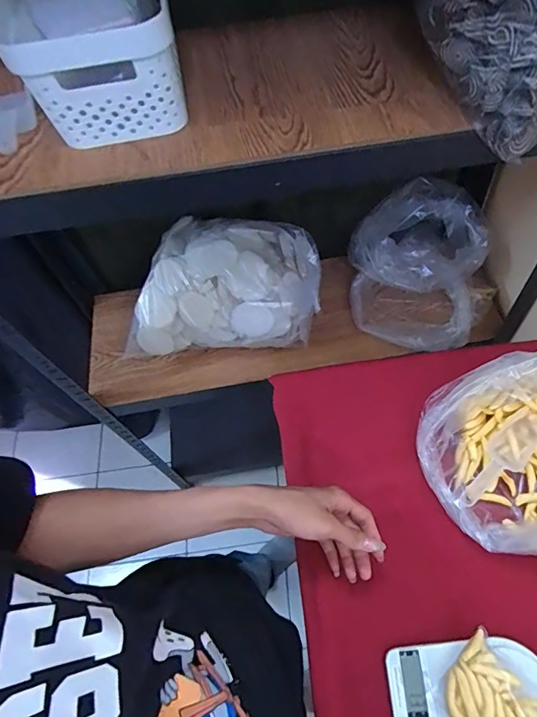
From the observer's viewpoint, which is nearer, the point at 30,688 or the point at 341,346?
the point at 30,688

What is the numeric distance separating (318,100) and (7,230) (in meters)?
0.414

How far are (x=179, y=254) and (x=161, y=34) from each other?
16.37 inches

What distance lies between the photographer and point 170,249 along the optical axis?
89.5cm

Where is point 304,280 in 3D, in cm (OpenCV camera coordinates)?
(7.5, -14.5, 87.0)

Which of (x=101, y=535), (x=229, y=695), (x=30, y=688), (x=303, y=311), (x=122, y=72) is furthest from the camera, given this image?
(x=303, y=311)

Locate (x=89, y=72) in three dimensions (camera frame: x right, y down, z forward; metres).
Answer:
(-0.176, -0.290, 0.505)

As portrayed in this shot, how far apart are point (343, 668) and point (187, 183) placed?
603 mm

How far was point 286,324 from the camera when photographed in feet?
2.845

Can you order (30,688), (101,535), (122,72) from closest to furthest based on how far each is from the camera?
(30,688), (101,535), (122,72)

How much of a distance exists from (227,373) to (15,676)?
760 millimetres

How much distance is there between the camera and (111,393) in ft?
3.323

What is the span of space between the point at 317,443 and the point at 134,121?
1.617 ft

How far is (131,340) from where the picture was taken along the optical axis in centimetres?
93.7

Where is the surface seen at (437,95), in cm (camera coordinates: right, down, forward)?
(20.6, -31.4, 54.1)

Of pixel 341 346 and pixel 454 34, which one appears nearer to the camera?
pixel 454 34

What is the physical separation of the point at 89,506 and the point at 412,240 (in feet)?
2.813

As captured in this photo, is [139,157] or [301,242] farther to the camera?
[301,242]

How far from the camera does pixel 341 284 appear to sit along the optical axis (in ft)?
3.613

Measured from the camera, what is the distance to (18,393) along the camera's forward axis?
4.670 feet

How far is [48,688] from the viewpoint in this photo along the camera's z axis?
0.253 metres

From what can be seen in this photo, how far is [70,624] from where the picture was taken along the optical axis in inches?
11.30

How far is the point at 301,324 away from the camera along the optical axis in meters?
0.913
